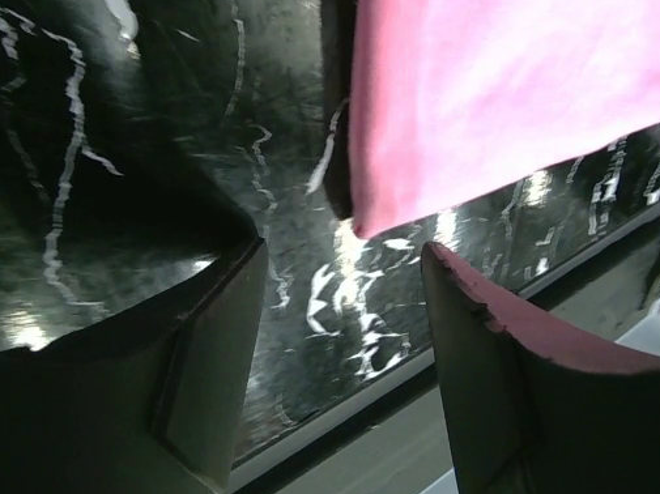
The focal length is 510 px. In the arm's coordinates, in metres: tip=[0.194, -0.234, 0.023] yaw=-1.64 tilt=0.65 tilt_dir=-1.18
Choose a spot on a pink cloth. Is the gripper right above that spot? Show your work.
Pink cloth: at (549, 13)
Spot straight below the gripper: (311, 226)
Offset right in the image ≈ 0.071 m
Offset up in the image ≈ 0.060 m
Image right, in the arm's axes = (cos(yaw), sin(yaw)) = (cos(-1.64), sin(-1.64)) = (-0.069, -0.998)
Image up, in the arm's axes = (-sin(yaw), cos(yaw)) = (0.998, -0.069)
Move = offset right × image right + offset up × image up = 0.071 × (-0.069, -0.998) + 0.060 × (0.998, -0.069) = (0.055, -0.075) m
Goal = tip + move = (0.194, -0.234) + (0.055, -0.075) = (0.249, -0.309) m
Length of the move = √(0.055² + (-0.075)²) = 0.093 m
Lined up (within 0.02 m)? 0.093 ≥ 0.02, so no
